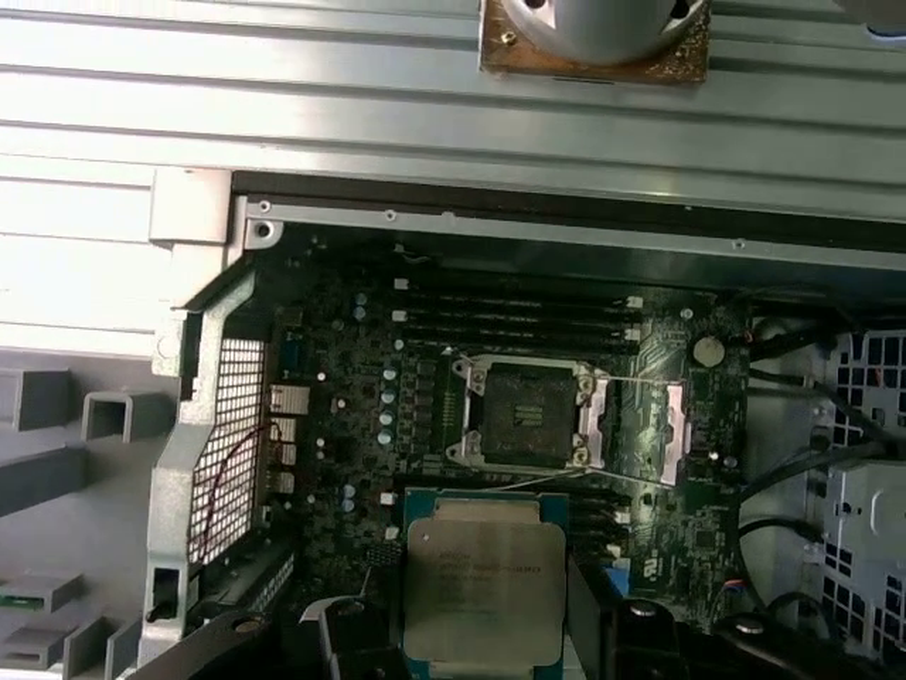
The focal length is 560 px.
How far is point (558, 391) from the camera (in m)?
0.365
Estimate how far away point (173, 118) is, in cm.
39.5
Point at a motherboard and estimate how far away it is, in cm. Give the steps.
Location: (422, 374)
Edges: (273, 424), (739, 453)
Size in pixels = sqrt((739 - 273)**2 + (453 - 424)**2) = 467 px
Actual size ~ 29.7 cm
Distance = focal length * actual size / size in pixels = 560 * 29.7 / 467 = 35.6 cm
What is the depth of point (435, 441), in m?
0.366
